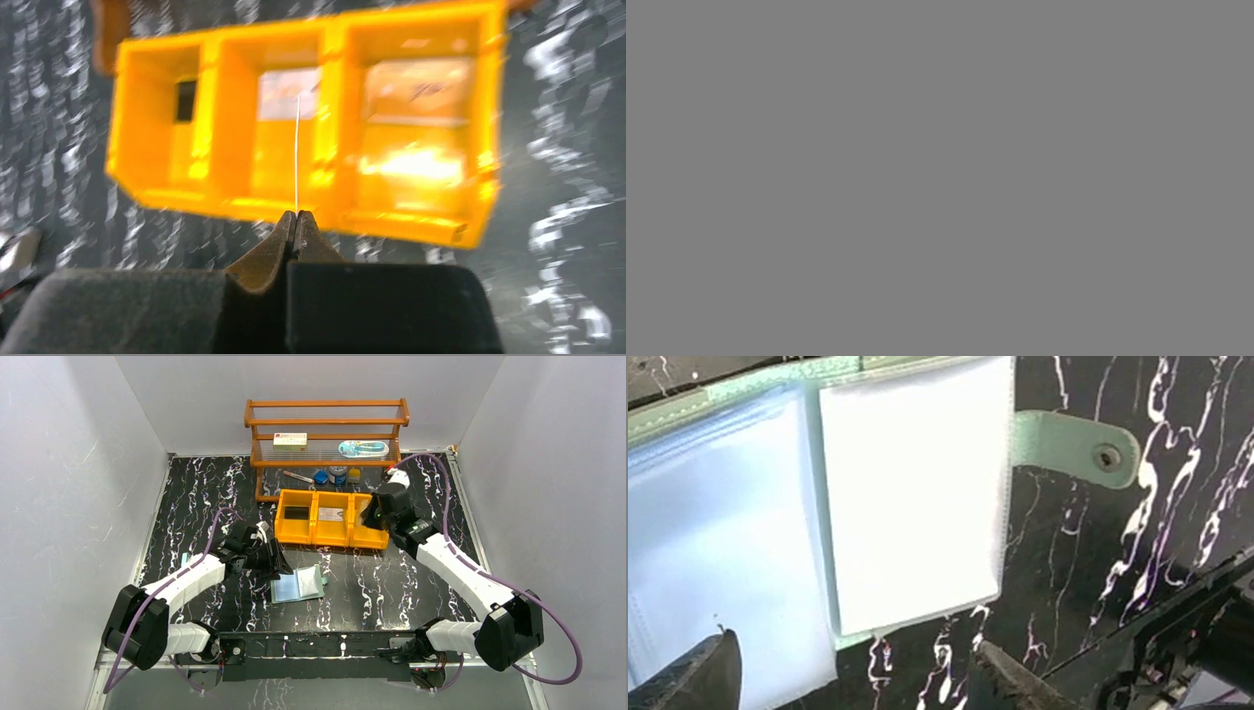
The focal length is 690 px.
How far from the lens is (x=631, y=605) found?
0.531 feet

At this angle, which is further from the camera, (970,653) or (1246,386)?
(1246,386)

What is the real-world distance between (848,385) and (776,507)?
0.124 ft

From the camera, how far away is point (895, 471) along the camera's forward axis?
0.677 feet

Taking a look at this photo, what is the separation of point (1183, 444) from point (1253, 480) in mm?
127

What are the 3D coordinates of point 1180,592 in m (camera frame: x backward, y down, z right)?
(-0.474, 0.040, 0.157)

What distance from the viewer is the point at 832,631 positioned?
22.4 cm

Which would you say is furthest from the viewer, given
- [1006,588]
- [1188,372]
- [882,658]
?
[1188,372]

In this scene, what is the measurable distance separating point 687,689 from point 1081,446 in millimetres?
169

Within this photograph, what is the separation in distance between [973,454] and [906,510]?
0.027m

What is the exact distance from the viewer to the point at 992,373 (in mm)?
204

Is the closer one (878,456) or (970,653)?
(878,456)

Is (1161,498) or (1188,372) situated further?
(1161,498)

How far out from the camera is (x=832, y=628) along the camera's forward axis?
0.735 ft

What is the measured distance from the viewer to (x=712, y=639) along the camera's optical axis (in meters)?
0.132

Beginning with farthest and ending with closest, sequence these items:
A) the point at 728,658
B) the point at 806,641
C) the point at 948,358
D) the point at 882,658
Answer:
the point at 882,658
the point at 806,641
the point at 948,358
the point at 728,658

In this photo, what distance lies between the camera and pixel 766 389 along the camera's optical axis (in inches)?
6.78

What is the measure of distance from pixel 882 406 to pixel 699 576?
68mm

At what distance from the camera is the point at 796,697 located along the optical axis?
22.2 cm

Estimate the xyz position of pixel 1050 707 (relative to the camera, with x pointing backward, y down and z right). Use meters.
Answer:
(-0.101, 0.026, 0.016)

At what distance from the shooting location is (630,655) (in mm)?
169

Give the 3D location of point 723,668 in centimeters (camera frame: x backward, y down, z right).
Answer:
(-12.8, 2.6, -4.2)
